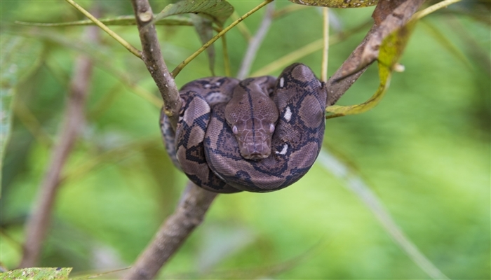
Along the camera's viewing axis, the yellow-green leaf @ (384,71) is 56.1 cm out.
